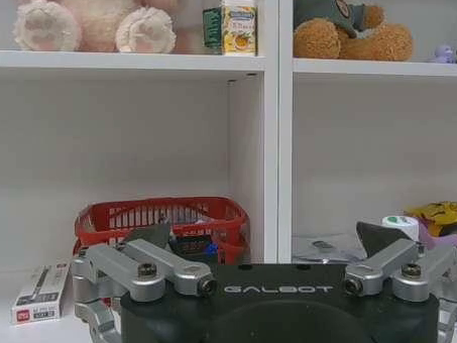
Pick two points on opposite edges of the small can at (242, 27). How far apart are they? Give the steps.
True size ≈ 4.4 cm
Edge pixels: (222, 27), (255, 27)
Apparent size = 255 - 222 = 33 px
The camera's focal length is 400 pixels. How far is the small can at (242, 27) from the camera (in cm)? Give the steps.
Depth = focal length * true size / apparent size = 400 * 4.4 / 33 = 53.3 cm
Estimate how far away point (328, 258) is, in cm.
62.3
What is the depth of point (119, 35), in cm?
49.4
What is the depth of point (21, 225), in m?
0.670
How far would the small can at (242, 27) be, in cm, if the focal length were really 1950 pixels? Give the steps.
Depth = focal length * true size / apparent size = 1950 * 4.4 / 33 = 260.0 cm
